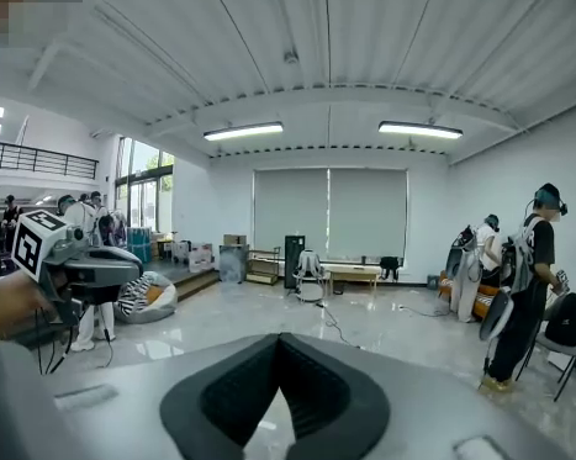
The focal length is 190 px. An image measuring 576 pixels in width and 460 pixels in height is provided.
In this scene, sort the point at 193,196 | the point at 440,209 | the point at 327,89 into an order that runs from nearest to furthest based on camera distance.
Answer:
the point at 327,89 → the point at 440,209 → the point at 193,196

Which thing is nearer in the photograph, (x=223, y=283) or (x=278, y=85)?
(x=278, y=85)

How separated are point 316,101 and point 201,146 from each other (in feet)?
9.308

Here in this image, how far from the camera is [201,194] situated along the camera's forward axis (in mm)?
4700

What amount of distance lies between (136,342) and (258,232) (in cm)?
342.2

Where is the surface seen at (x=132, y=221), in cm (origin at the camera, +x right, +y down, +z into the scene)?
(-571.4, -39.2, 560.8)

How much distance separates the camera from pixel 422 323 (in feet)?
7.149

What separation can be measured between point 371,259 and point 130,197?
27.149 feet

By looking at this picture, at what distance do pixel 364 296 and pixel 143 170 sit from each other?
773.5 cm

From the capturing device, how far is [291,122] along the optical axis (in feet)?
9.642

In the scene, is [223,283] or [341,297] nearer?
[341,297]

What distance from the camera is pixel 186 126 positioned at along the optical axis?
2.482 meters

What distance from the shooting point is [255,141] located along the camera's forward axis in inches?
145.71

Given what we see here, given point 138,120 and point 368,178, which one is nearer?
point 138,120

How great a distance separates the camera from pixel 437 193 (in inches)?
143.57

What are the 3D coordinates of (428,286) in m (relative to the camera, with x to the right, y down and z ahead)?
(3.241, 1.254, 3.609)

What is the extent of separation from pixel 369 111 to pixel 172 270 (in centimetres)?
487.0

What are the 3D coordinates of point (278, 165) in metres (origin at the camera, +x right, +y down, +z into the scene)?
(-0.229, -1.543, 4.352)

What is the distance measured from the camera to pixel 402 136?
307.1 cm

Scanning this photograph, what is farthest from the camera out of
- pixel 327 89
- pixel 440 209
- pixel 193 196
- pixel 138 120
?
pixel 193 196

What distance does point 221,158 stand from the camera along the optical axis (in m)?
4.575

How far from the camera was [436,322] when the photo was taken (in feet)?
7.083

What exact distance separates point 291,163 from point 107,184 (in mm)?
7368
